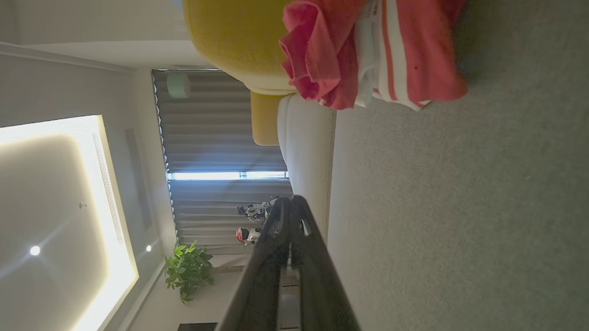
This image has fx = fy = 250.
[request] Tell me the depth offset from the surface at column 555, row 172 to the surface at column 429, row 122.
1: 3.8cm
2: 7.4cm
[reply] 2
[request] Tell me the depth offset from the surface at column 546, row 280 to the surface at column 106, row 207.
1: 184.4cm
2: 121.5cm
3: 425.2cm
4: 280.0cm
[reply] 4
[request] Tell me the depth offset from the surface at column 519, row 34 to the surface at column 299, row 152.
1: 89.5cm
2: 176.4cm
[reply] 1
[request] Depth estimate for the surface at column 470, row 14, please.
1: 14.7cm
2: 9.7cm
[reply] 1
